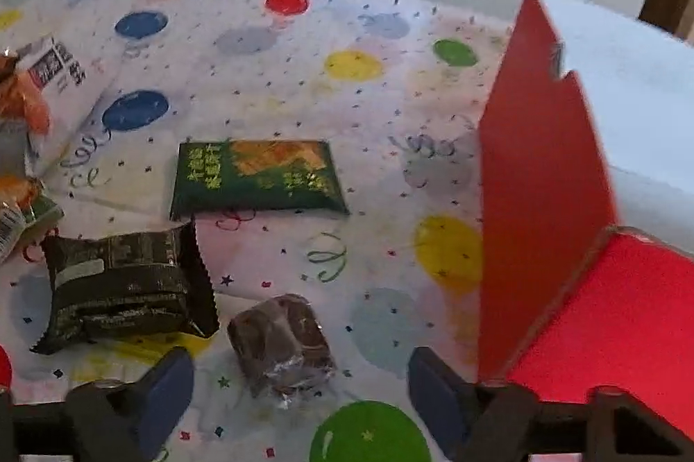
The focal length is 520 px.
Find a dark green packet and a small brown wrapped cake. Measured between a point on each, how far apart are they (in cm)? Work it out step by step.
Dark green packet: pixel (261, 177), depth ≈ 25.5 cm
Small brown wrapped cake: pixel (284, 337), depth ≈ 18.2 cm
Gap across the image ≈ 6.6 cm
Depth gap = 25.5 - 18.2 = 7.3 cm
Straight-line distance = √(gap across the image² + depth gap²) = √(6.6² + 7.3²) = 9.8 cm
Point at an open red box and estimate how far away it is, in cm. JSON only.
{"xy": [674, 257], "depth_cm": 11.3}
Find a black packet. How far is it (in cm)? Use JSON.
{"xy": [126, 285], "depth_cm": 19.0}
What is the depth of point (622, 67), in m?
0.267
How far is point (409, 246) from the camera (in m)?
0.248
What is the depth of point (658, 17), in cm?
217.3
